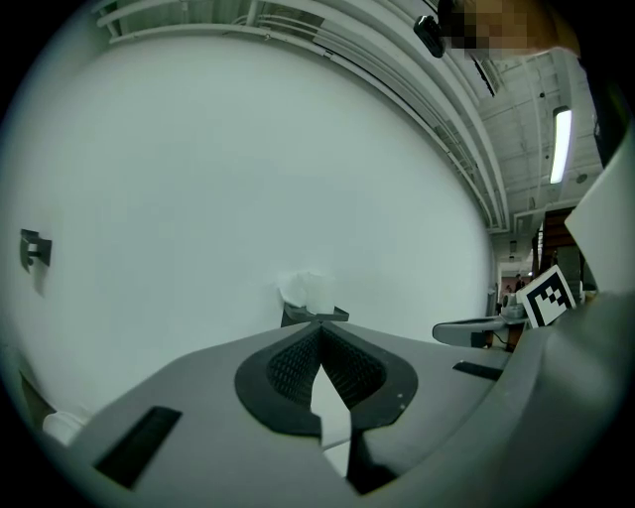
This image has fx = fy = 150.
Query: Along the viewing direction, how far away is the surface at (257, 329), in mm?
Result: I'd say 369 millimeters.
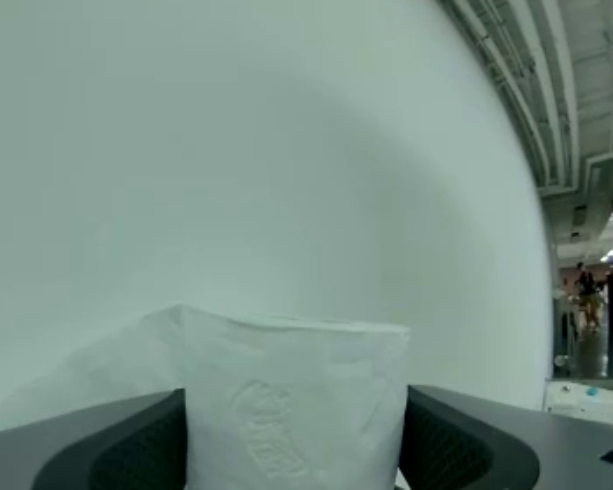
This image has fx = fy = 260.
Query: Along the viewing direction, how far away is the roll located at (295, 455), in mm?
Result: I'd say 61 millimeters.
